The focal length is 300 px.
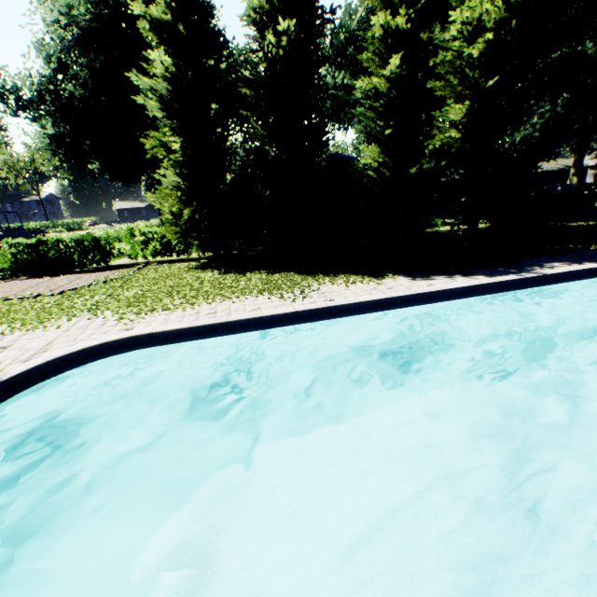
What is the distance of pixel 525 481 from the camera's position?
5.39 meters

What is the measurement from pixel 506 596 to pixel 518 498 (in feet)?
5.32

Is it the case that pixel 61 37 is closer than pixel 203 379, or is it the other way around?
pixel 203 379

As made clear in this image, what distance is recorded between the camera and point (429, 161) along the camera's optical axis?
16.8 meters

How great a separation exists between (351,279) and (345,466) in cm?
560

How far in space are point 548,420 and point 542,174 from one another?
65190 mm

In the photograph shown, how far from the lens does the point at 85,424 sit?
254 inches

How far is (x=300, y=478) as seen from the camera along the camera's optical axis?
6.05m

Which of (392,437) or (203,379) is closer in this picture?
(392,437)

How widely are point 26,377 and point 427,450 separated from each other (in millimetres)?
7964

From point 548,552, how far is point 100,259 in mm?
18848

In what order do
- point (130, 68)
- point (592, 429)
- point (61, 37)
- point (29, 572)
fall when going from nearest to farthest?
point (29, 572) → point (592, 429) → point (61, 37) → point (130, 68)

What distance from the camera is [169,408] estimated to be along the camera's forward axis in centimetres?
738

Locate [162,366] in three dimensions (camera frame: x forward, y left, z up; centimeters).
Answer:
(704, 320, -159)

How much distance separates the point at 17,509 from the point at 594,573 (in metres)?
9.17

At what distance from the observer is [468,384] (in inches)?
318

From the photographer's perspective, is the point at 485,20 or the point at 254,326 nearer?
the point at 254,326

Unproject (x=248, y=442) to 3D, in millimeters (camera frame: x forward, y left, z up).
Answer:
(7137, 1193, -3446)

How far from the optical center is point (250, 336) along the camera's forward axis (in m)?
7.31

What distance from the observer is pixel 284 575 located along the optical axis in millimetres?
4527

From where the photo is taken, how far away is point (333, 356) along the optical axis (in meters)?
8.00

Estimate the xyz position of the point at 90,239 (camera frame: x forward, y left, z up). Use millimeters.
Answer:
(15078, 10484, 2992)

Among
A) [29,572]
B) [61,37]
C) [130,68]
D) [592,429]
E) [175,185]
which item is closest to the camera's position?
[29,572]
